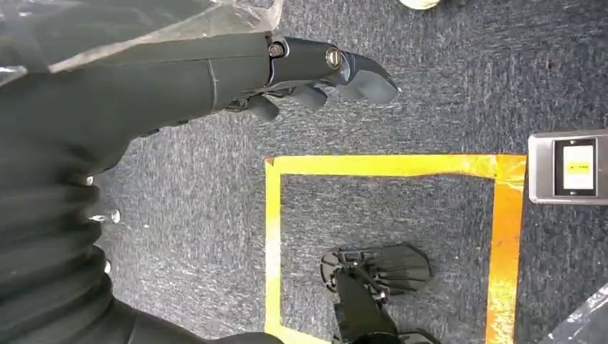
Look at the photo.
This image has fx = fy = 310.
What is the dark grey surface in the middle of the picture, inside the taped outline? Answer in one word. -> Carpet
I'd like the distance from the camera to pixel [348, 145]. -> About 0.705 m
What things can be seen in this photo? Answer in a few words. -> Robot arm and hand, robot foot, yellow and orange tape, clear plastic, small device with a screen, grey floor.
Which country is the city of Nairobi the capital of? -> Nairobi is the capital of Kenya.
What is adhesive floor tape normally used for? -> It is normally used to mark out areas or boundaries on a floor.
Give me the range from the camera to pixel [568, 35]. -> About 0.509 m
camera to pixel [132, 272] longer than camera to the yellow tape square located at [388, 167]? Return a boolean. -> True
